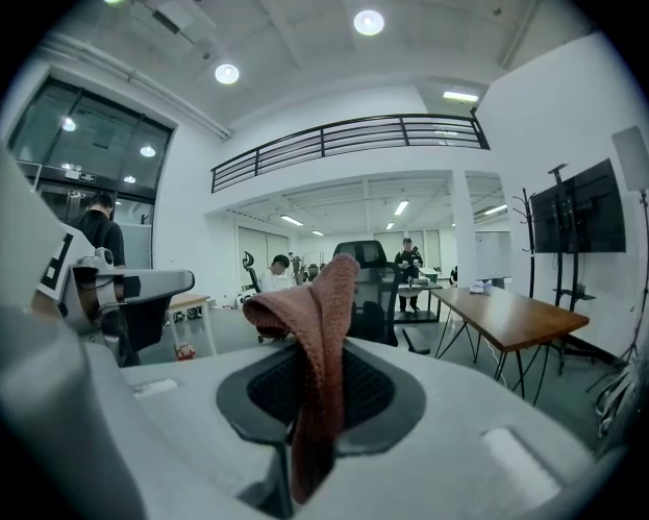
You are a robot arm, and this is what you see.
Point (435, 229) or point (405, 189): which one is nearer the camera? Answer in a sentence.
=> Comparing point (435, 229) and point (405, 189), the smaller distance from the camera belongs to point (405, 189).
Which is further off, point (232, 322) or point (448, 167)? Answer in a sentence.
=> Seen from the camera, of point (232, 322) and point (448, 167) the further one is point (232, 322).
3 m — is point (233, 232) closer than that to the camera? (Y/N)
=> N.
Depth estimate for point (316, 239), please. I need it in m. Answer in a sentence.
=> The photo places point (316, 239) at a depth of 5.81 m.
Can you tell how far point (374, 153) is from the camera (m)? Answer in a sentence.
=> The z-distance from the camera to point (374, 153) is 2.12 m.
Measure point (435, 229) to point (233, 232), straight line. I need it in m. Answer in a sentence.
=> The actual distance between point (435, 229) and point (233, 232) is close to 6.78 m.
